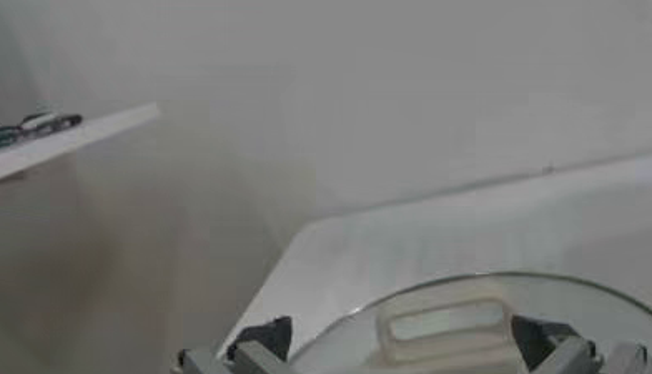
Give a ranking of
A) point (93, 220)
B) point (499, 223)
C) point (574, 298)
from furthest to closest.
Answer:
point (93, 220)
point (499, 223)
point (574, 298)

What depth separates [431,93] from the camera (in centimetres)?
67.9

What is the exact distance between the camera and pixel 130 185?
2.659ft

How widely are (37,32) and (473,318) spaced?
695 millimetres

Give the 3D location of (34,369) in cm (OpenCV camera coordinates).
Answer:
(-49.7, 31.3, 97.0)

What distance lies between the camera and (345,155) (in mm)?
728

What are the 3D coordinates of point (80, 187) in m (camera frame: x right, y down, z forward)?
(-0.356, 0.000, 0.830)

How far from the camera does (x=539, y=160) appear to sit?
2.215 ft

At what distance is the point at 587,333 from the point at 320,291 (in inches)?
10.21

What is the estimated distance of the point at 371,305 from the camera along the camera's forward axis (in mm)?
481

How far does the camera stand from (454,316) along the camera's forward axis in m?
0.361

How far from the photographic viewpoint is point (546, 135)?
66.4 cm

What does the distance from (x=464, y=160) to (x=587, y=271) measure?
0.940 feet

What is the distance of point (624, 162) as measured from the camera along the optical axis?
2.075 feet

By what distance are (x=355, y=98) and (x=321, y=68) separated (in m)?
0.056

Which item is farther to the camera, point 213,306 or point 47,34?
point 213,306

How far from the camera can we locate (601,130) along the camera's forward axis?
64.8 centimetres

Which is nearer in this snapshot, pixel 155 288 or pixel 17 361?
pixel 155 288

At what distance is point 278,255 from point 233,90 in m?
0.239

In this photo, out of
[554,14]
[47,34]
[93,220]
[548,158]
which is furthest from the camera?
[93,220]

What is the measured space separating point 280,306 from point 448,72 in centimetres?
34.9

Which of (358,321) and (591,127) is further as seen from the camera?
(591,127)

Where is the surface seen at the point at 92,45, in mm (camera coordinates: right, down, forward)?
(-307, -186, 753)
